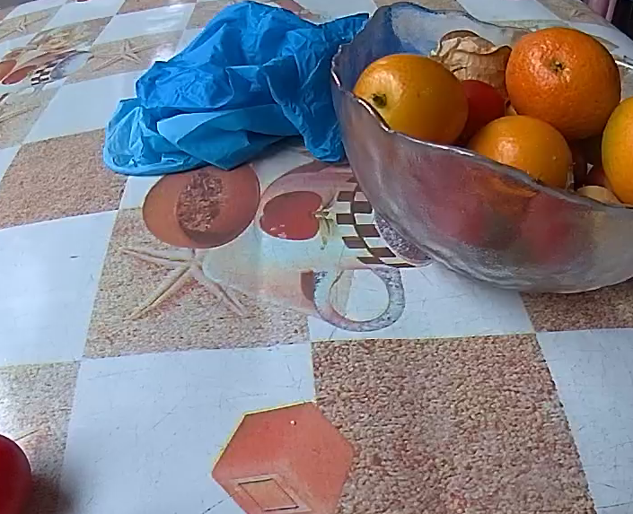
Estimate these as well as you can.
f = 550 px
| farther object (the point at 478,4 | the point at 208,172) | The point at 478,4. |
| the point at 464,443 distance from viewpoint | 12.3 centimetres. |
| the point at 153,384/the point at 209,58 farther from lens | The point at 209,58. |
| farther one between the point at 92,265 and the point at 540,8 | The point at 540,8. |
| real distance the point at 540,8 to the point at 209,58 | 28.2 centimetres. |
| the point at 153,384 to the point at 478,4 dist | 36.3 centimetres. |
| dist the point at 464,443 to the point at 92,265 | 12.6 centimetres. |
